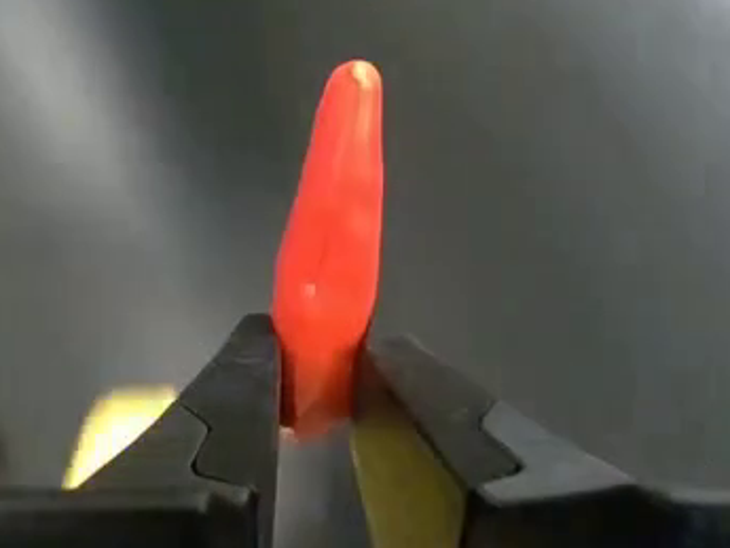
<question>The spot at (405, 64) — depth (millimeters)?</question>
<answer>Approximately 234 mm</answer>
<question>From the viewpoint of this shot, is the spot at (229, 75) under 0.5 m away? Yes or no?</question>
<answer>Yes</answer>
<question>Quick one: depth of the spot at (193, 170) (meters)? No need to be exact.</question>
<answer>Approximately 0.22 m</answer>
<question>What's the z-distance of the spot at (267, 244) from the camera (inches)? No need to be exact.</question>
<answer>Approximately 8 in</answer>
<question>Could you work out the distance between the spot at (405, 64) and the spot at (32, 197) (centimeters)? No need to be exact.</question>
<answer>Approximately 13 cm</answer>
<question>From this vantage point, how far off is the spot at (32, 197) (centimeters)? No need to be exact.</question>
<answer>Approximately 21 cm</answer>
